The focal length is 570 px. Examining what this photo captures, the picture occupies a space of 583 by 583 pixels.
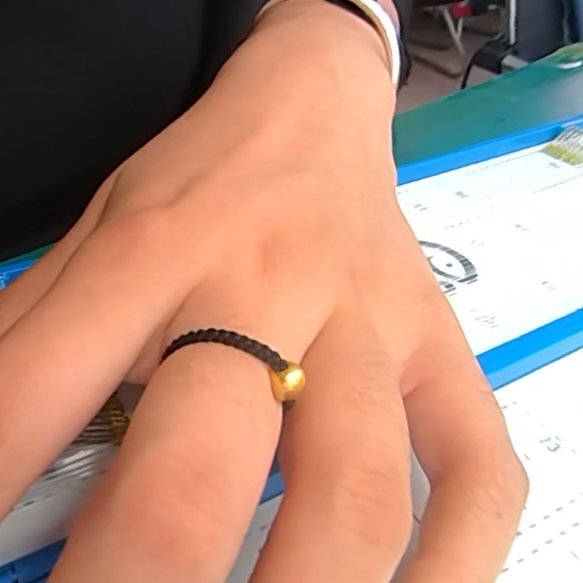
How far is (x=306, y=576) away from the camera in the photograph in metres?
0.07

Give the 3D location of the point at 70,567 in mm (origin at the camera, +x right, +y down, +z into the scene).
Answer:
(-26, 31, 63)

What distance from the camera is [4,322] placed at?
0.358ft

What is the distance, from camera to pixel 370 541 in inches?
2.91

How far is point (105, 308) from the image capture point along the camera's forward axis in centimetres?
8.8

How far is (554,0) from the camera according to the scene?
795mm

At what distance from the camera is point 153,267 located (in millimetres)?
94

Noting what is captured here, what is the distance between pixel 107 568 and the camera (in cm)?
6.0

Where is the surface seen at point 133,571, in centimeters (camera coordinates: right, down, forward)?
(-1.7, 3.0, 6.1)

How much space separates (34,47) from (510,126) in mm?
320

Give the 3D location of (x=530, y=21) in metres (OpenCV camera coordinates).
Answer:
(0.298, -0.351, 0.791)

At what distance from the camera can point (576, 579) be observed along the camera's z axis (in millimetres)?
110

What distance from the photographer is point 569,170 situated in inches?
9.71

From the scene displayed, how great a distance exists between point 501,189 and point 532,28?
0.65m
